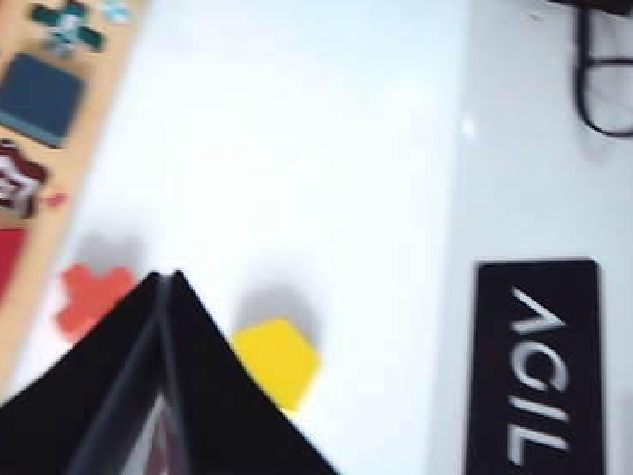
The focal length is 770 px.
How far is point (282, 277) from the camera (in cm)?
43.2
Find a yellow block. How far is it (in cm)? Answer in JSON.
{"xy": [273, 352], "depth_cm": 39.2}
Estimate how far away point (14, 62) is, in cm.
45.2
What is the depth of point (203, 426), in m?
0.07
